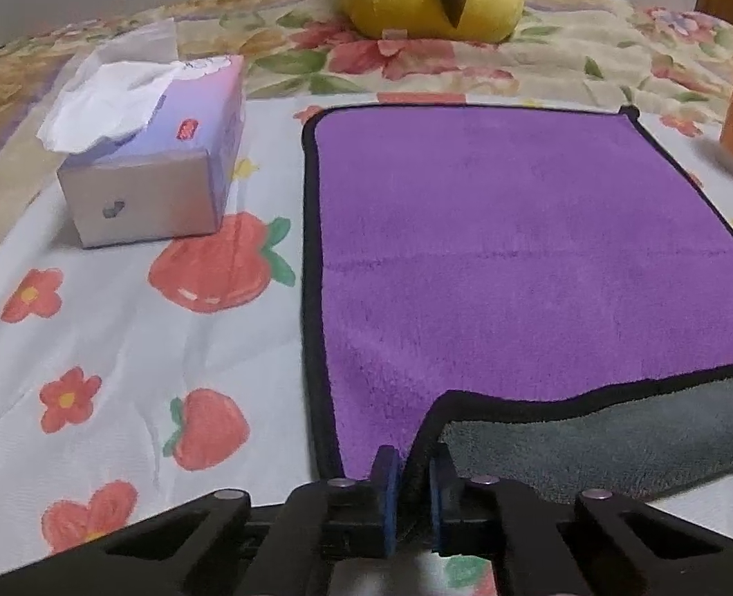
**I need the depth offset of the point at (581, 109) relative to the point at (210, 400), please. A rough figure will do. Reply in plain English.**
The depth of the point at (581, 109) exceeds that of the point at (210, 400) by 211 mm.

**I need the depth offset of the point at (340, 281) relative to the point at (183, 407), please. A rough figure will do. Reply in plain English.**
The depth of the point at (340, 281) exceeds that of the point at (183, 407) by 49 mm.

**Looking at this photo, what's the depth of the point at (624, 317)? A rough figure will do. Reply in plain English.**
Measured from the camera, the point at (624, 317) is 238 mm away.

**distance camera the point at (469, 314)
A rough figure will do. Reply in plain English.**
From the lens, the point at (469, 314) is about 238 mm away.

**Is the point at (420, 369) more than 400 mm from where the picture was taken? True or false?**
false

